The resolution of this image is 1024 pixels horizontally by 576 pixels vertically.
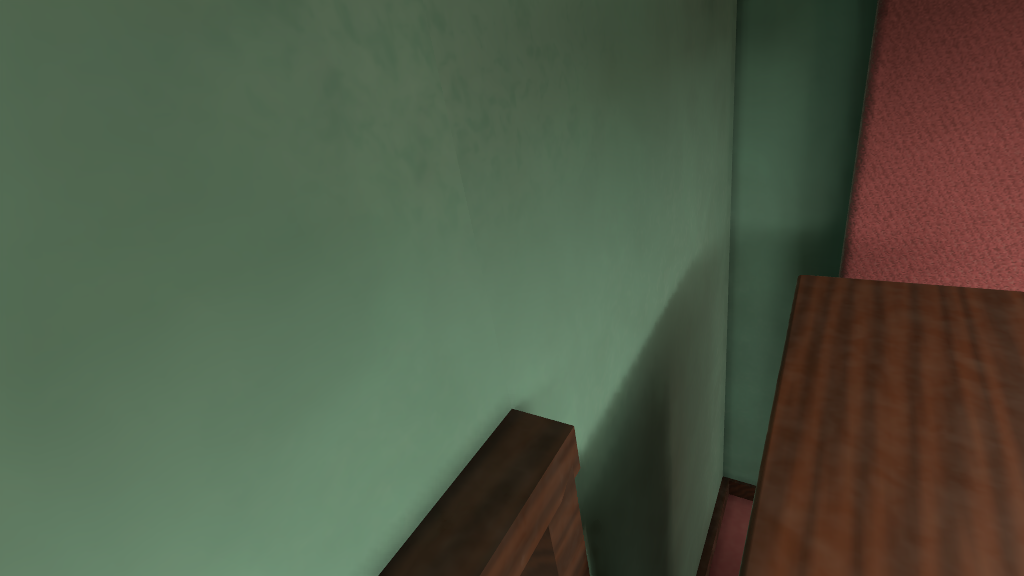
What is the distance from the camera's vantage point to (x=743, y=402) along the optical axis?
2.554m

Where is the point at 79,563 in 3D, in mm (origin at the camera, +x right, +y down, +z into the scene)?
(-261, 166, 295)

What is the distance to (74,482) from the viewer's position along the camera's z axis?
11.38 inches

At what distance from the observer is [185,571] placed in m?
0.348

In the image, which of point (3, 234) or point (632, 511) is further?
point (632, 511)

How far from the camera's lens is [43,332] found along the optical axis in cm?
27.0

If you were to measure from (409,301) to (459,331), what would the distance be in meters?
0.097

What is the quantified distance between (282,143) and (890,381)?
103.1cm

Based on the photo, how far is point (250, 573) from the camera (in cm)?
39.0

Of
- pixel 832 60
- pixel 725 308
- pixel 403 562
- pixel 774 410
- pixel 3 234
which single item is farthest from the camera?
pixel 725 308

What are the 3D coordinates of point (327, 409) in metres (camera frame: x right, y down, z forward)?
(-0.165, 0.109, 0.437)

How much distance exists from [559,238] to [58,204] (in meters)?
0.611

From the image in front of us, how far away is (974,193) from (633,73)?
1299mm

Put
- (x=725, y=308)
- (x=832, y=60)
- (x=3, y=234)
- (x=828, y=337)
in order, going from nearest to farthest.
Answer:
(x=3, y=234)
(x=828, y=337)
(x=832, y=60)
(x=725, y=308)

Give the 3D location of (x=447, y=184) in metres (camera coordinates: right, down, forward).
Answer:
(-0.072, -0.115, 0.542)

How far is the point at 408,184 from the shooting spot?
49.2cm

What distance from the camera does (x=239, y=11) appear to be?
1.114ft

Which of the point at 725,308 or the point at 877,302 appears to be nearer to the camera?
the point at 877,302

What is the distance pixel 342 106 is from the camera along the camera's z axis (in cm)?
41.8

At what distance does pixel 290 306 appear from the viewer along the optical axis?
1.299ft

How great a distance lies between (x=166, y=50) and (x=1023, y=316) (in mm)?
1415

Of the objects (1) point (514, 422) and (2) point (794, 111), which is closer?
(1) point (514, 422)

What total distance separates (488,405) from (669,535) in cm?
144.4
